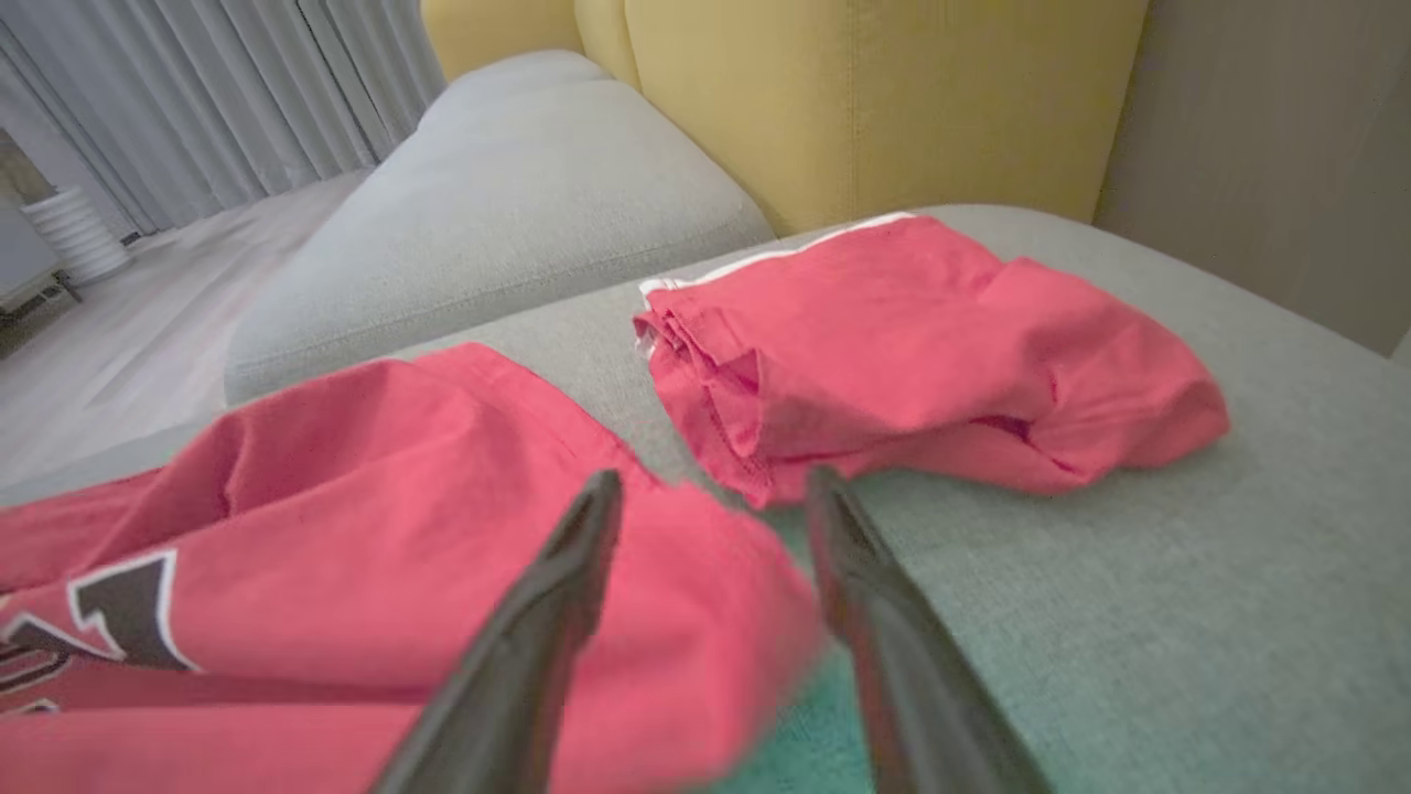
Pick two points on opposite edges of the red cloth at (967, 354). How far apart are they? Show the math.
Actual size ≈ 18.5 cm
Edges: (650, 369), (1183, 345)
Size in pixels = sqrt((1183 - 650)^2 + (369 - 345)^2) = 534 px
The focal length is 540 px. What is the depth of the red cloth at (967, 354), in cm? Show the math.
Depth = focal length * actual size / size in pixels = 540 * 18.5 / 534 = 18.7 cm
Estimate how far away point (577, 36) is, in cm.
217.7
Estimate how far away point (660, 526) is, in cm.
16.7
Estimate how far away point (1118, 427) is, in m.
0.153
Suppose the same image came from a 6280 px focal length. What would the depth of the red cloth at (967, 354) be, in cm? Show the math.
Depth = focal length * actual size / size in pixels = 6280 * 18.5 / 534 = 217.6 cm
